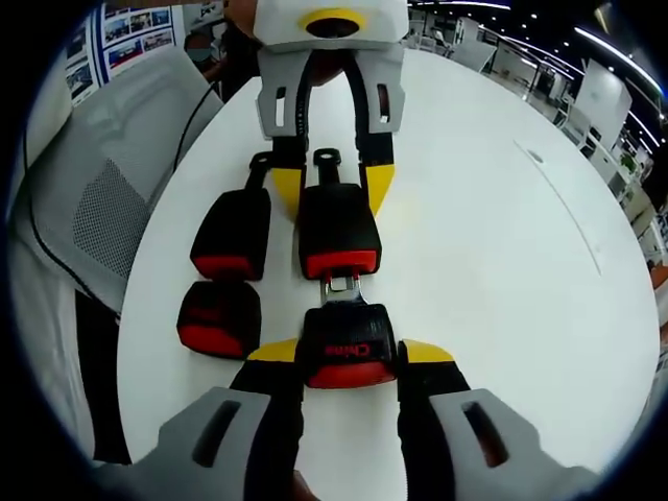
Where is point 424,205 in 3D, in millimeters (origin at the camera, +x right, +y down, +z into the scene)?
(81, -45, 198)

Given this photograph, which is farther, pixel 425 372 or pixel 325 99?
pixel 325 99

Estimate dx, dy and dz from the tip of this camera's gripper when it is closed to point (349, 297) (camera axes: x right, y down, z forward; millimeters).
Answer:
(2, -33, 10)

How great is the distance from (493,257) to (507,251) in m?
0.03

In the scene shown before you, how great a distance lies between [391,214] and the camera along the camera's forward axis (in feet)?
0.63

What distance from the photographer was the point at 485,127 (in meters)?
0.28

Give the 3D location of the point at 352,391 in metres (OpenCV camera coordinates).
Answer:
(0.008, 0.086, 0.116)

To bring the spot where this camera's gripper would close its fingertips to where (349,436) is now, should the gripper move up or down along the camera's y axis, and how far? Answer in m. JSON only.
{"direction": "down", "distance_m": 0.051}

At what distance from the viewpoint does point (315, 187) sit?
16.3 cm

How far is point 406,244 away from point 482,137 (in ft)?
0.86

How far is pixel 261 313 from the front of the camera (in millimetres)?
137

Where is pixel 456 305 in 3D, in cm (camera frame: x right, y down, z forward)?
(8.9, 4.1, 14.9)

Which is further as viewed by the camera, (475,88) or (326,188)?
(475,88)

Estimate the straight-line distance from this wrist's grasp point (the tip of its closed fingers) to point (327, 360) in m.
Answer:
0.03

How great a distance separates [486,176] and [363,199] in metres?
0.19

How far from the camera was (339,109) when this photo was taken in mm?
293

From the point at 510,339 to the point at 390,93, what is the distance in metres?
0.20

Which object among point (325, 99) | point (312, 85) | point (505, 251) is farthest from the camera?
point (325, 99)

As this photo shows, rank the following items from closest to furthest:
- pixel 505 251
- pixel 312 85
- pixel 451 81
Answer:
pixel 312 85
pixel 505 251
pixel 451 81

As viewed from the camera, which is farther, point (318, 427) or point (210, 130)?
point (210, 130)

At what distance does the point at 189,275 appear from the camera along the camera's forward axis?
0.503ft

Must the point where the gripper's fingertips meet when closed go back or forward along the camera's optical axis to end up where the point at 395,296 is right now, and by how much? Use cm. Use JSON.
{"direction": "forward", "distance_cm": 2.7}

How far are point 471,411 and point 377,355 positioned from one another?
6.2cm

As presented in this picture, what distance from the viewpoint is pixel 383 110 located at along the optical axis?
121 millimetres

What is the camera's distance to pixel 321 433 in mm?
100

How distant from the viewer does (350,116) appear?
279mm

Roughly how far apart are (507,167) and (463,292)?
0.739ft
